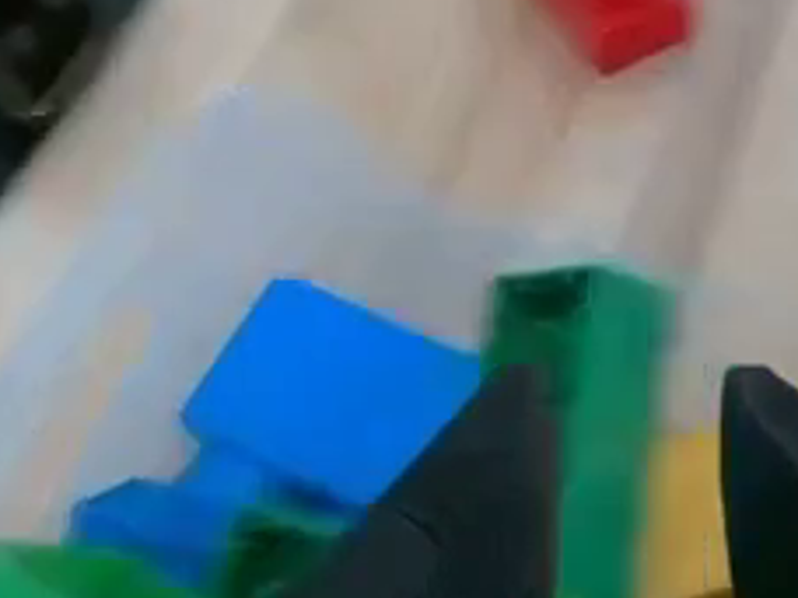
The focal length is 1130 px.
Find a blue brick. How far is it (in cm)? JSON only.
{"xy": [330, 396], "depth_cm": 22.7}
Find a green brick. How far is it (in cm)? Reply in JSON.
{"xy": [33, 592], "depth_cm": 16.8}
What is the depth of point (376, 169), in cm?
30.1
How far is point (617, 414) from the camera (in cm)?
19.9
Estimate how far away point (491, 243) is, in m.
0.29
